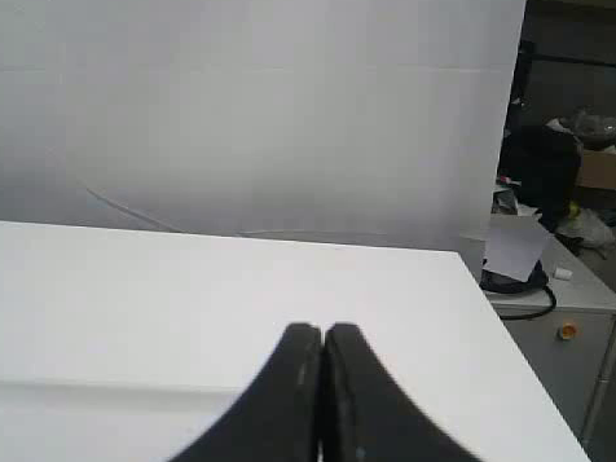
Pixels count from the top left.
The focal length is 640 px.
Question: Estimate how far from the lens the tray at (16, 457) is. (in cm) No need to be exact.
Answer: I'd say 39cm.

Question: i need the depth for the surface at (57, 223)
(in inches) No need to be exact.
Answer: Looks like 31in.

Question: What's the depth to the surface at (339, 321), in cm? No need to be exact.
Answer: Somewhere near 59cm.

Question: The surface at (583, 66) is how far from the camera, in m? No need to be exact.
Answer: It's about 3.54m away.

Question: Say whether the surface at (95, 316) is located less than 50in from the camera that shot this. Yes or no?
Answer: yes

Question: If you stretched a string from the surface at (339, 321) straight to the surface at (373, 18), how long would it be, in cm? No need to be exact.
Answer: About 36cm, straight-line.

